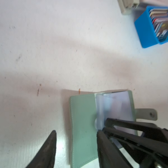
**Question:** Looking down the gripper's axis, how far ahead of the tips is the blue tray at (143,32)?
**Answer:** To be level with the blue tray at (143,32), the gripper must still advance 8.3in.

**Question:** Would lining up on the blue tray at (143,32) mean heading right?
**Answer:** Yep

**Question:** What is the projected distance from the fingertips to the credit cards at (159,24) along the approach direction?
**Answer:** The axial distance from the jaws to the credit cards at (159,24) is 7.9in.

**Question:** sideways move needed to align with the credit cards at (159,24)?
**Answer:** In the left-right direction, the credit cards at (159,24) is displaced from the claw by 8.1in to the right.

